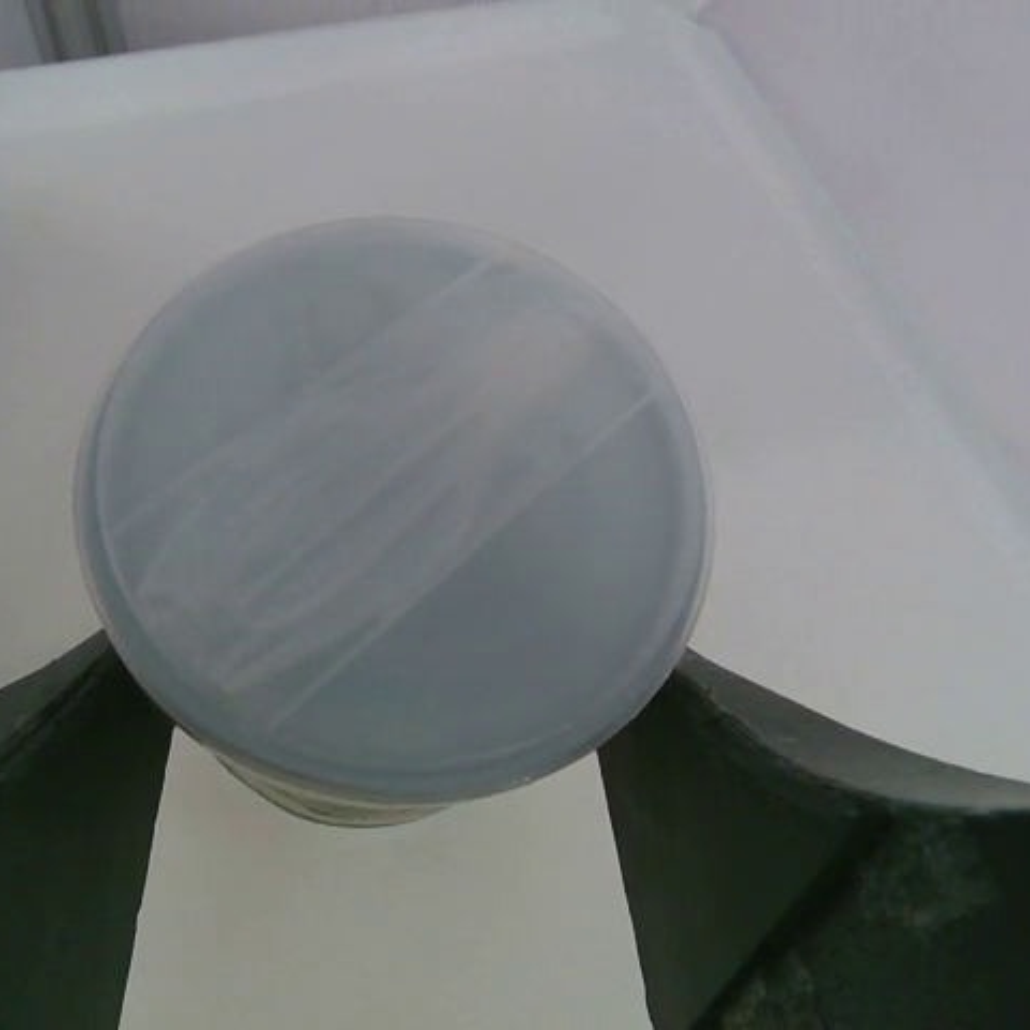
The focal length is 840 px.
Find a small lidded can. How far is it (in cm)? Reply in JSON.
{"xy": [391, 535], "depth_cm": 9.0}
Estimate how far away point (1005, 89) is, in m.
0.26
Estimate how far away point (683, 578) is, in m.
0.09
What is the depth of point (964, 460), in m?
0.20
